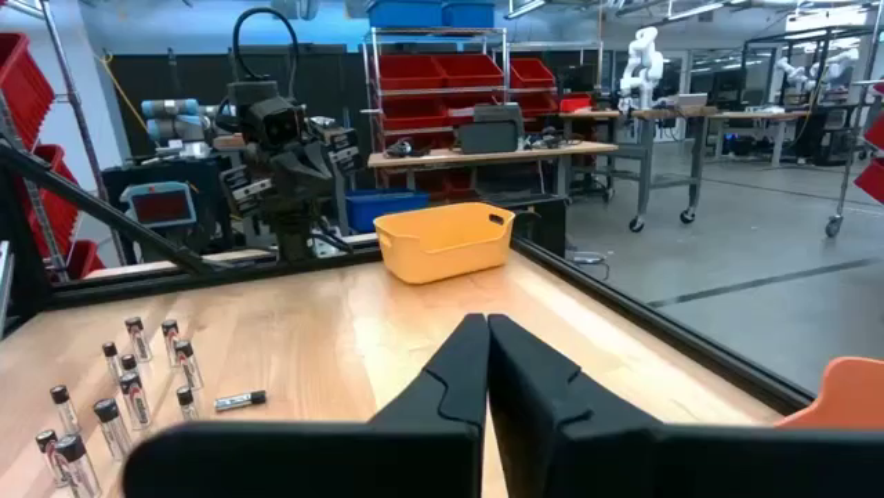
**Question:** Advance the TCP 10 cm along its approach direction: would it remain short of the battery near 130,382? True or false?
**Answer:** True.

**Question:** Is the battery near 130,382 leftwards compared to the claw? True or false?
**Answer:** True.

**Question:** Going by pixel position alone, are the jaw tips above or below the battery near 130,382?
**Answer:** Above.

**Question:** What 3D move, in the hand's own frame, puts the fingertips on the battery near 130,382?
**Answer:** Left by 26.9 cm, then down by 17.2 cm, then forward by 20.7 cm.

